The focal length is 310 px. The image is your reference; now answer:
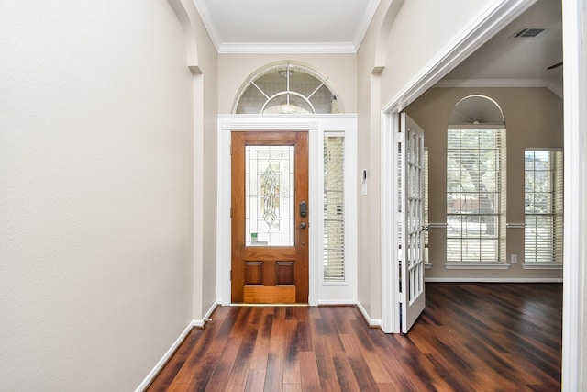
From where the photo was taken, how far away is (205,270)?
3.10 meters

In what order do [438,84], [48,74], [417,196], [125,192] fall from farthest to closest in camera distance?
[438,84] → [417,196] → [125,192] → [48,74]

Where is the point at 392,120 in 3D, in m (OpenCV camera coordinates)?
(0.90, -0.69, 2.84)

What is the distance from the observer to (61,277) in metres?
1.28

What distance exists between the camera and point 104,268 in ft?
5.08

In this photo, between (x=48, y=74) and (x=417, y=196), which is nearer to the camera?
(x=48, y=74)

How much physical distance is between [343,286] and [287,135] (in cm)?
187

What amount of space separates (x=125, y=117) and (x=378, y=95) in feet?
7.26

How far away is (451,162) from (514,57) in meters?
1.49

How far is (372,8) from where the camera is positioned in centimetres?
285

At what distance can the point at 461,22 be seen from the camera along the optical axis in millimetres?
1562

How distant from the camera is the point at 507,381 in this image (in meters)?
2.09

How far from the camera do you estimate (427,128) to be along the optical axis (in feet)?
15.0

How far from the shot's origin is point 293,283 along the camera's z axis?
362 centimetres

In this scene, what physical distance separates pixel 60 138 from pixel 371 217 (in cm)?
253

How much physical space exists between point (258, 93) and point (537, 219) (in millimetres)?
4456

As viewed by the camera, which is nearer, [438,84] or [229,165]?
[229,165]

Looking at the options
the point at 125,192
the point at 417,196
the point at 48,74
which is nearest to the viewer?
the point at 48,74

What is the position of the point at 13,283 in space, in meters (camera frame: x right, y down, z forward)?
(-0.96, 0.30, 1.07)

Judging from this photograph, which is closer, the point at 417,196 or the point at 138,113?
the point at 138,113

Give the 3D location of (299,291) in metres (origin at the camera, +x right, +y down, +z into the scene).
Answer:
(0.07, 1.10, 3.60)

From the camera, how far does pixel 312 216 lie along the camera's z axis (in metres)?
3.59

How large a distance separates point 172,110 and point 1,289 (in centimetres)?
172
